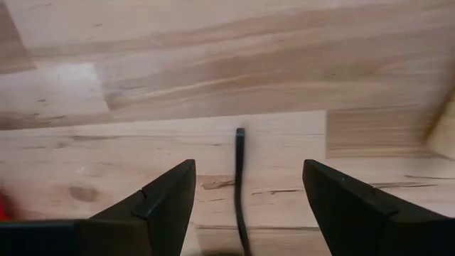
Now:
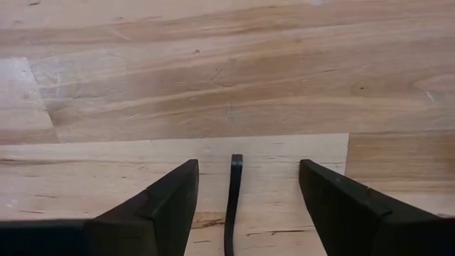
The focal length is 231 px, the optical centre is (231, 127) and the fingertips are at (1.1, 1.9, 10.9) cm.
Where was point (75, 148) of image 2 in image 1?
[124, 127]
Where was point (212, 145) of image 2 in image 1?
[223, 121]
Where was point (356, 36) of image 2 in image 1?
[325, 36]
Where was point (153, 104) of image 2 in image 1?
[179, 92]
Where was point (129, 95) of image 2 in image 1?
[162, 86]
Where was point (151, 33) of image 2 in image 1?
[176, 41]
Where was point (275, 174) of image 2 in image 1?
[272, 144]
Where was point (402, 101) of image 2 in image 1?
[367, 83]
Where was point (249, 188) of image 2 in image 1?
[251, 155]
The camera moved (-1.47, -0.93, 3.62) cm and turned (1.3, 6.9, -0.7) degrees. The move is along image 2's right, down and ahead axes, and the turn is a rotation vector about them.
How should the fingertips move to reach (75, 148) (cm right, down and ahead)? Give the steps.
Same point in image 1: (124, 127)
Lens distortion: small, but the point shifts too little to triangulate reliably
Depth by eye ~ 12.5 cm
Right of the camera ~ -8.6 cm
Down from the camera ~ 1.2 cm
Offset = (right, down, depth) - fingertips = (-8.6, 1.2, 12.5) - (1.1, 1.9, 10.9) = (-9.7, -0.7, 1.6) cm
If I closed now, would that point be between the fingertips? no
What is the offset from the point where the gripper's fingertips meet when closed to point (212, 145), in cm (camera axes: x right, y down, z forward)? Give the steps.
Same point in image 1: (223, 121)
Lens distortion: small
Corrected for the turn = (223, 121) rotated by (-1.3, -6.9, 0.7) degrees = (195, 126)
Disparity in y = 126 - 145 = -19 px
Pixels from centre = 126 - 127 = -1 px
Depth = (focal length * move down - pixels from centre * move ahead) / disparity = (231 * (-0.93) - (-1) * 3.62) / (-19) = (-214.83 - (-3.62)) / (-19) = -211.21 / (-19) = 11.1 cm
Right of the camera = (x - centre x) * depth / focal length = (212 - 231) * 11.1 / 231 = -0.9 cm
Down from the camera = (y - centre y) * depth / focal length = (145 - 127) * 11.1 / 231 = 0.9 cm
Offset = (right, down, depth) - fingertips = (-0.9, 0.9, 11.1) - (1.1, 1.9, 10.9) = (-2.0, -1.0, 0.2) cm
If I closed now, would that point be between the fingertips? maybe
